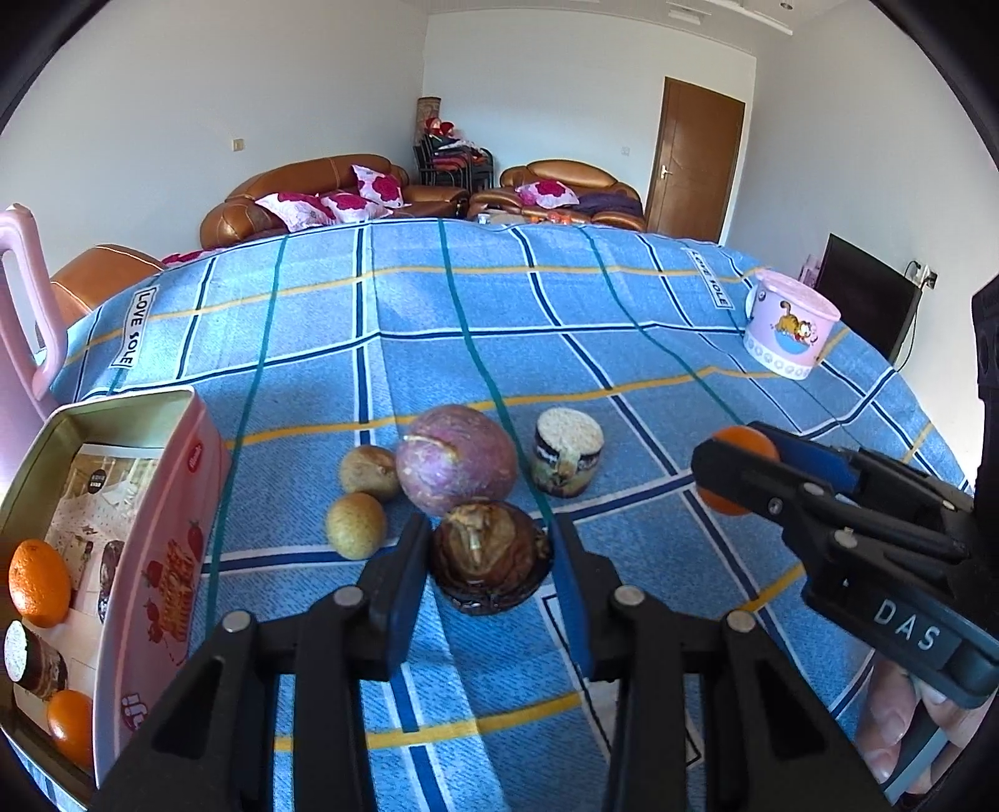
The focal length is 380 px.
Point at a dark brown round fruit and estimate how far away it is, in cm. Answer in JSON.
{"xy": [487, 559], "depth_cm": 10.1}
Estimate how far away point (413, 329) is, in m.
0.268
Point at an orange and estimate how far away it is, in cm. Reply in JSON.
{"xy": [746, 441], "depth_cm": 11.9}
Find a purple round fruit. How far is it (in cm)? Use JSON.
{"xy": [456, 460], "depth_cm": 13.6}
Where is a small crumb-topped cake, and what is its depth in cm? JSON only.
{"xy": [569, 460], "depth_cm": 16.3}
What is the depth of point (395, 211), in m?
2.383
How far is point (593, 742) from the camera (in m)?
0.094
